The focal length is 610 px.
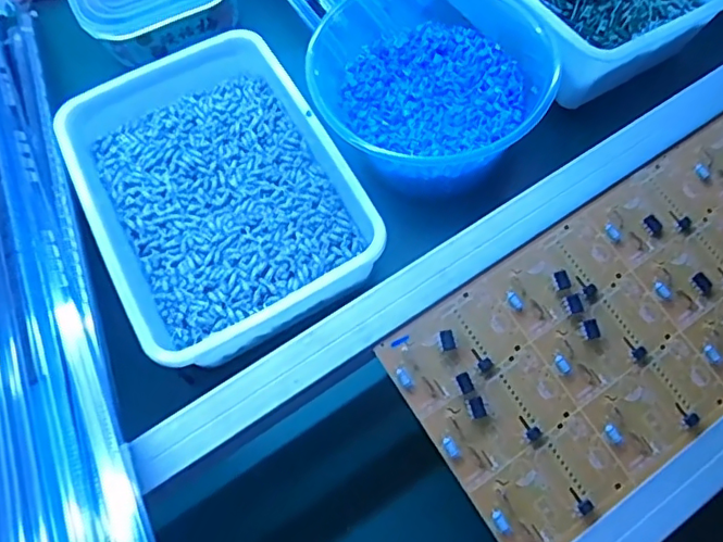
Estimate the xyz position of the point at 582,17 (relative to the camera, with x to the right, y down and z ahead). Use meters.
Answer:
(0.144, -0.165, 0.375)

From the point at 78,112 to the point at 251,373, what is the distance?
22.7cm

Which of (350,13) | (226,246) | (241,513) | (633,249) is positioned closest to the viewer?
(633,249)

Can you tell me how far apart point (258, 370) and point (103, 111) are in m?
0.226

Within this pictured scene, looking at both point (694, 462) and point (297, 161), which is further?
point (297, 161)

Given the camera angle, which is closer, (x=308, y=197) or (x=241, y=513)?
(x=241, y=513)

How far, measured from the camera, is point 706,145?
313 mm

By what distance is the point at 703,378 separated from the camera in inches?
11.02

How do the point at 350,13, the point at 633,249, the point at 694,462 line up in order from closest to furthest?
the point at 694,462 → the point at 633,249 → the point at 350,13

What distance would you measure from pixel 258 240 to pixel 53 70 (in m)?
0.233

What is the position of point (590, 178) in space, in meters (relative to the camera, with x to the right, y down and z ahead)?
(0.122, -0.049, 0.310)

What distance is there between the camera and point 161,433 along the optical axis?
28.3cm

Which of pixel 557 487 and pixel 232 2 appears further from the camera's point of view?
pixel 232 2

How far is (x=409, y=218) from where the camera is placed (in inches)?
15.89

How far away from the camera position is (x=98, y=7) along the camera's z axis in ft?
1.397

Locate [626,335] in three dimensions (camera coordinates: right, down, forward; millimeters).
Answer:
(129, 31, 287)

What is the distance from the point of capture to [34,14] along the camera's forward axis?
1.588 feet

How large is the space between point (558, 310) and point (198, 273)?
0.209m

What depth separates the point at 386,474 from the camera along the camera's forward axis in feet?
1.108

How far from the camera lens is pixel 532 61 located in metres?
0.386

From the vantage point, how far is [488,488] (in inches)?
10.71

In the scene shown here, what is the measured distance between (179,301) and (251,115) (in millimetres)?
133

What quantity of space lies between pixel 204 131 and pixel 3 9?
211 mm
